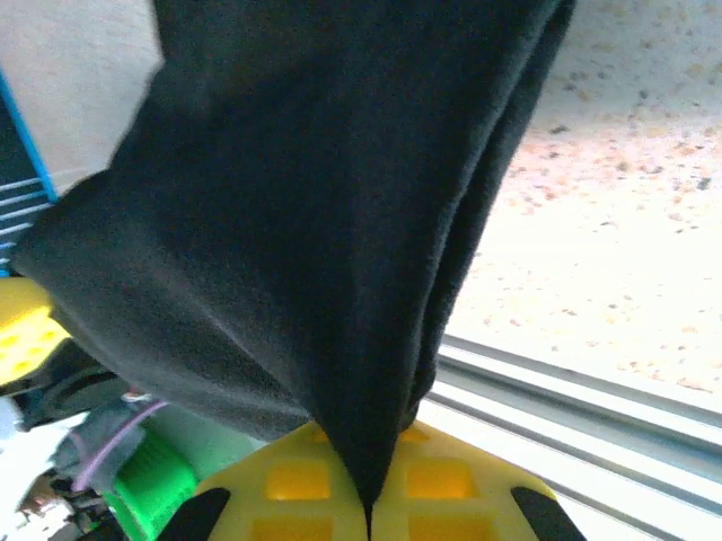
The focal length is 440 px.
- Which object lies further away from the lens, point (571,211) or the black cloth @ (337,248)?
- Point (571,211)
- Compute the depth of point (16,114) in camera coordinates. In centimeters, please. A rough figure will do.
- About 56 cm
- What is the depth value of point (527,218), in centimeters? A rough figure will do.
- About 18 cm
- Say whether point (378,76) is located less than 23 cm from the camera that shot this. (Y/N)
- Y
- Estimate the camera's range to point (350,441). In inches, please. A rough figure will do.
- About 3 in
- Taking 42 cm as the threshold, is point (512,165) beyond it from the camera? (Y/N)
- N
